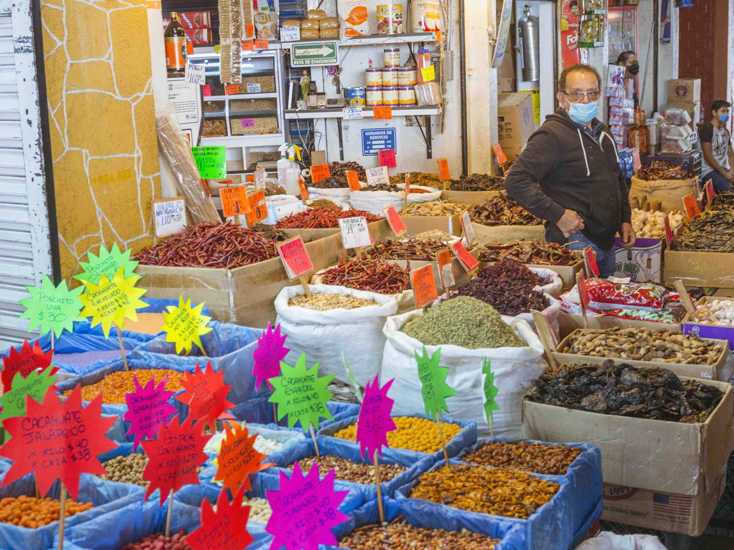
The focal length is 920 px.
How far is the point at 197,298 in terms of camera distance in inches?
174

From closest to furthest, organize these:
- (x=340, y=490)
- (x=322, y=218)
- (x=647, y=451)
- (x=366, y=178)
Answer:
1. (x=340, y=490)
2. (x=647, y=451)
3. (x=322, y=218)
4. (x=366, y=178)

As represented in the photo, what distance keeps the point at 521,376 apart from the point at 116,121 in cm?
262

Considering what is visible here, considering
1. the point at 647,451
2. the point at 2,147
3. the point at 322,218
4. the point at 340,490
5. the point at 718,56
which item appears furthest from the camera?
the point at 718,56

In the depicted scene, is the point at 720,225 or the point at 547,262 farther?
the point at 720,225

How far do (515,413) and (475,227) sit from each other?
2.71 meters

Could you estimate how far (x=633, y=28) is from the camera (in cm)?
1274

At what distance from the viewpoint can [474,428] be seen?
3.24 m

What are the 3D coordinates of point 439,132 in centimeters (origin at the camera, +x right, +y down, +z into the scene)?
(67, -132, 842)

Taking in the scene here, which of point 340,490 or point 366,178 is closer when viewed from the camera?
point 340,490

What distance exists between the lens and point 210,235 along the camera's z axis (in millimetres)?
4809

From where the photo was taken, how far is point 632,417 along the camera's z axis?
9.95 ft

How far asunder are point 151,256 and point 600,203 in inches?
98.1

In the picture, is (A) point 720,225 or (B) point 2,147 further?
(A) point 720,225

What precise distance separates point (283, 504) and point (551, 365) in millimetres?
1749

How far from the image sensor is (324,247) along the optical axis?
5153mm

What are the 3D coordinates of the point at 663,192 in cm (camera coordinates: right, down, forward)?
(269, -75, 827)

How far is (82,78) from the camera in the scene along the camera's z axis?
457cm

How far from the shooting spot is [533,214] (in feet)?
17.5

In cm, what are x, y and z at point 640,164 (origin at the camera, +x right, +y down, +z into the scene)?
(305, -123, 1015)

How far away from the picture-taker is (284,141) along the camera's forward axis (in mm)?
8090

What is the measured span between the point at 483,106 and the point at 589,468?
5.90 metres

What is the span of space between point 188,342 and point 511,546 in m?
1.56
